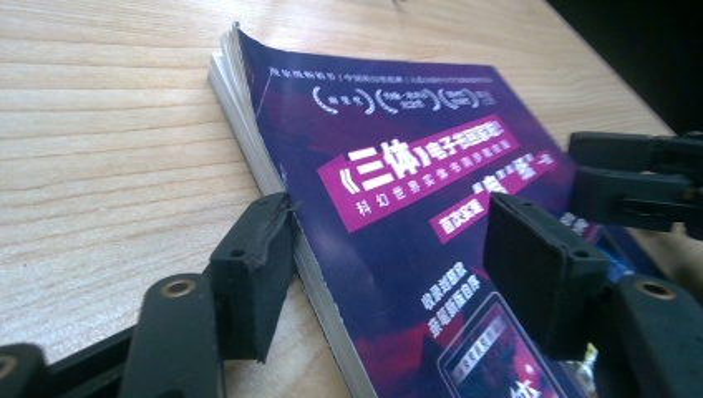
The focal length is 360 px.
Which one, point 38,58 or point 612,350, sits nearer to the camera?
point 612,350

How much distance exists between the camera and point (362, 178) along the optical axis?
5.00 inches

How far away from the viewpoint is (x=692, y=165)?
0.184 meters

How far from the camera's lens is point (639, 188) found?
14.9 cm

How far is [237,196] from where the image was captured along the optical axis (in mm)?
114

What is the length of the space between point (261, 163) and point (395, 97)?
0.254ft

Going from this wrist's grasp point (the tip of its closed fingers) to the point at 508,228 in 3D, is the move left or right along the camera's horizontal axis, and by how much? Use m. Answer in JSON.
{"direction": "right", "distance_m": 0.027}

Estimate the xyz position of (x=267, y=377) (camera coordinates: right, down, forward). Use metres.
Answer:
(-0.021, 0.046, 0.091)

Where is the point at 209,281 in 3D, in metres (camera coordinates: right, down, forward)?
(-0.026, 0.015, 0.065)

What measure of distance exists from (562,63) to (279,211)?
35.9 cm

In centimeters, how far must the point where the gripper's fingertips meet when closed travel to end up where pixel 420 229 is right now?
2.0

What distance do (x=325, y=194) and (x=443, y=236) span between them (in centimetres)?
4.2

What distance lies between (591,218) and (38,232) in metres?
0.200

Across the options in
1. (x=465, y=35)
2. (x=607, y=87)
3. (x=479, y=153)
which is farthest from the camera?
(x=607, y=87)

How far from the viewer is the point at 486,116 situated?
19.4cm

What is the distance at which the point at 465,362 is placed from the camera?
0.105 m

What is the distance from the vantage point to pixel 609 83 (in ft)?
1.219

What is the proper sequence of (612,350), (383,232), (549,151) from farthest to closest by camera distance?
1. (549,151)
2. (383,232)
3. (612,350)

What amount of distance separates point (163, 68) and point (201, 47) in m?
0.021

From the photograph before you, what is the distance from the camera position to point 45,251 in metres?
0.085

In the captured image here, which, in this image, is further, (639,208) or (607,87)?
(607,87)

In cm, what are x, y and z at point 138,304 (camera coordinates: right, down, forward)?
(-5.2, 2.6, 8.7)

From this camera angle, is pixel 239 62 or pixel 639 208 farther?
pixel 639 208

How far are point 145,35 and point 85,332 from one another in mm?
107

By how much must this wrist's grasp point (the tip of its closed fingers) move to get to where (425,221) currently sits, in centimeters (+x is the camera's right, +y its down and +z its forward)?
(1.6, 0.2, 1.7)

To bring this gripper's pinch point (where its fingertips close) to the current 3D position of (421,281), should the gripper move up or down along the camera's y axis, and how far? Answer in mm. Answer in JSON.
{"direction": "down", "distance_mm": 20}

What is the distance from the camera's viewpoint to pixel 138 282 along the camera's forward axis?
0.089 m
